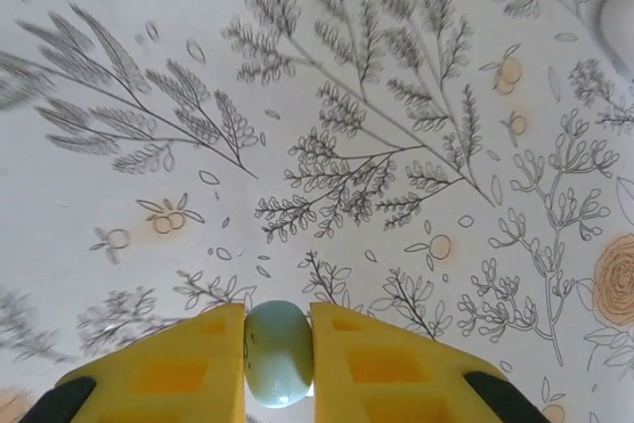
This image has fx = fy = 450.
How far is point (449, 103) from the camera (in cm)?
15.5
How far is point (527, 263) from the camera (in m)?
0.170
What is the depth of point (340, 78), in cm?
14.3
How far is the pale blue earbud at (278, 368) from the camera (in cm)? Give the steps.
True span ≈ 2.0 cm
Edge pixels: (278, 300), (278, 407)
Apparent span = 407 - 300 = 107 px
Depth = focal length · true span / apparent span = 450 · 2.0 / 107 = 8.4 cm
